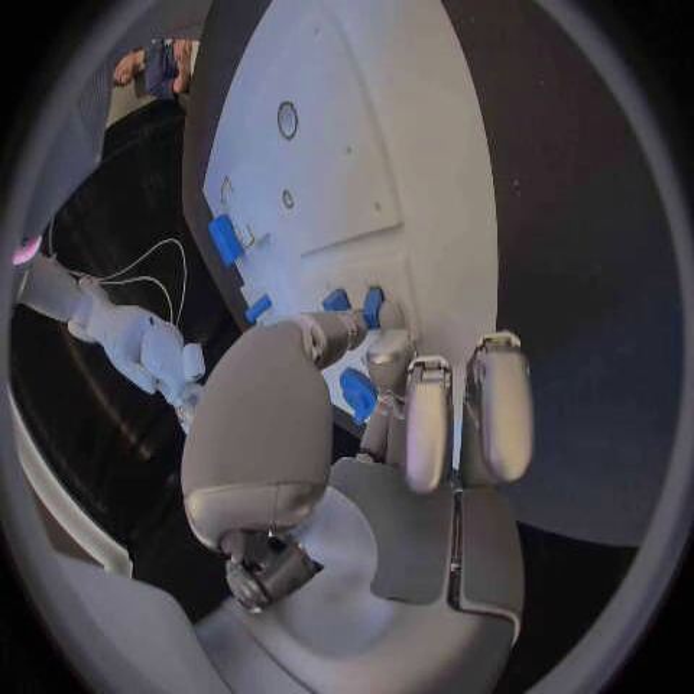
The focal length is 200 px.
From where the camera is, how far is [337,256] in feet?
0.495

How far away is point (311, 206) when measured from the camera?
5.05 inches

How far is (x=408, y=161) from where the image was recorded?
0.266ft

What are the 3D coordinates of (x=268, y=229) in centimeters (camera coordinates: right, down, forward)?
(-8.4, -9.7, 17.9)

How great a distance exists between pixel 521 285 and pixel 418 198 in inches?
2.60

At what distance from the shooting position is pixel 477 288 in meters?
0.095

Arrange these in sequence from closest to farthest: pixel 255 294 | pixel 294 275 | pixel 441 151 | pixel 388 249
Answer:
1. pixel 441 151
2. pixel 388 249
3. pixel 294 275
4. pixel 255 294

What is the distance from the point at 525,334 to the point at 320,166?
0.151 m

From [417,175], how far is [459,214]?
27mm

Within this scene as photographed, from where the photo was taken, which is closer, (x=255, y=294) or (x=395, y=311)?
(x=395, y=311)

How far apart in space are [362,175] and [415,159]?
1.20 inches

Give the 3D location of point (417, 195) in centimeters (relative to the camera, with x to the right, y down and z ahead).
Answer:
(3.6, -6.4, 8.9)

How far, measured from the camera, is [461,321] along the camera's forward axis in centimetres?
11.2

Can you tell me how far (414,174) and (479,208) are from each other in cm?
3.6

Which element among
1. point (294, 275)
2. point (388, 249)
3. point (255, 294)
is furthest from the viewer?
point (255, 294)

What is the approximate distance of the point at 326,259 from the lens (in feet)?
0.524

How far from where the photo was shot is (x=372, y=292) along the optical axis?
130mm

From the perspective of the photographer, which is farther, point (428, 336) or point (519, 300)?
point (428, 336)

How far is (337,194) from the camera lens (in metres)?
0.110

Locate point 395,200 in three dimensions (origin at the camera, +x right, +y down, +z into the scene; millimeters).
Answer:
(25, -64, 94)

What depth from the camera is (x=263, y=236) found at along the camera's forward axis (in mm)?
190

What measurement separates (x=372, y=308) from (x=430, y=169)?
7.4cm

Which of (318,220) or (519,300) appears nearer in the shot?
(519,300)
